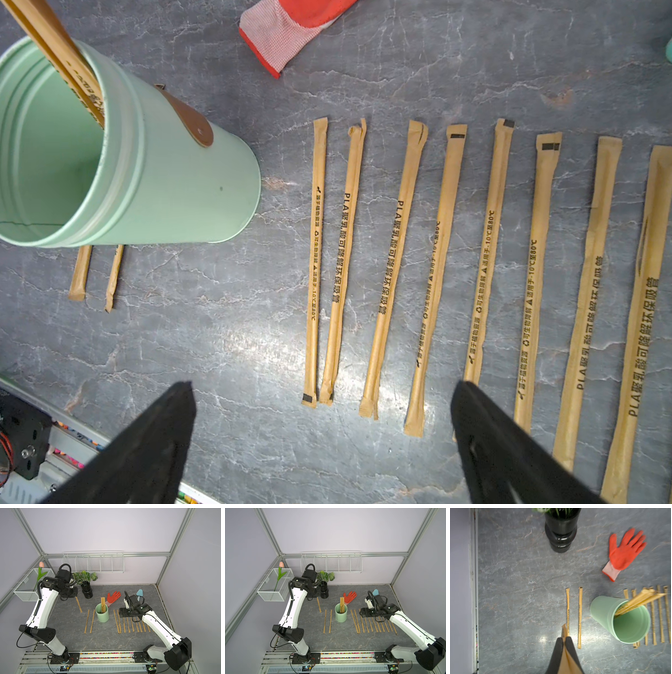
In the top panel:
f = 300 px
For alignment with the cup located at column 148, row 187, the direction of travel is left.
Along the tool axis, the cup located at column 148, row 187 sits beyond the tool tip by 9.7 cm.
